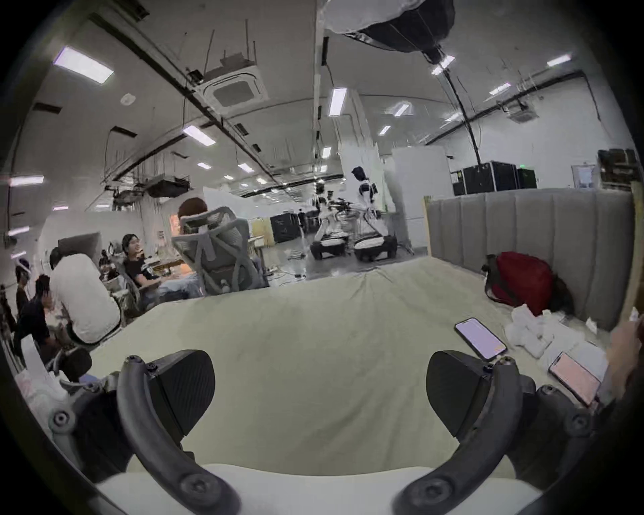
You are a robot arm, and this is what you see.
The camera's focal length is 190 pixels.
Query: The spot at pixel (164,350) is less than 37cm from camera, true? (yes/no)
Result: no
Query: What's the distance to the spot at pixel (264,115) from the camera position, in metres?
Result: 5.148m
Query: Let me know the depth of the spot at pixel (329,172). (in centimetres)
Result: 708.6cm
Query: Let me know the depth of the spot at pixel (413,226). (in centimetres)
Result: 288.0cm
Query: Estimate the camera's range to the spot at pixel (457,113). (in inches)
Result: 186.9in
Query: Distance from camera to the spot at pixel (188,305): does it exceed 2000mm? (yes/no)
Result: no
